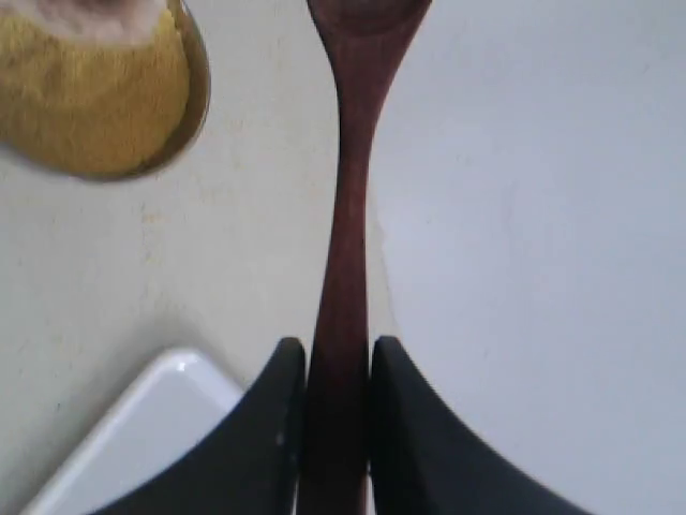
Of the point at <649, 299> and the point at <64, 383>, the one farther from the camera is the point at <649, 299>.
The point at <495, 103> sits 45.2 cm from the camera.
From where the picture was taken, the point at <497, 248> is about 49.1 cm away.
